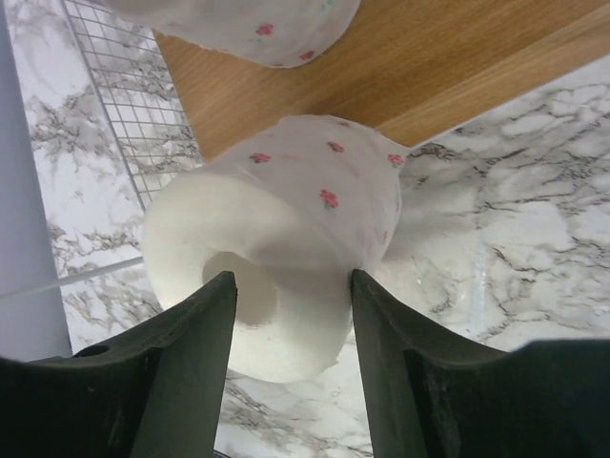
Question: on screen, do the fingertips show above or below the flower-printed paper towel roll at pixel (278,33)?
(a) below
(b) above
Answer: (a) below

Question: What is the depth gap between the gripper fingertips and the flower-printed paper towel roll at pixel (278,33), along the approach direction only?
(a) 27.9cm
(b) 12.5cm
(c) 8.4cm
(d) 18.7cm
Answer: (b) 12.5cm

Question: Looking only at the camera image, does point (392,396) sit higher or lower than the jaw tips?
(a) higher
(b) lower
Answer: (b) lower

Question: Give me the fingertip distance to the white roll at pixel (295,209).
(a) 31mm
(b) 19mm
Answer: (a) 31mm

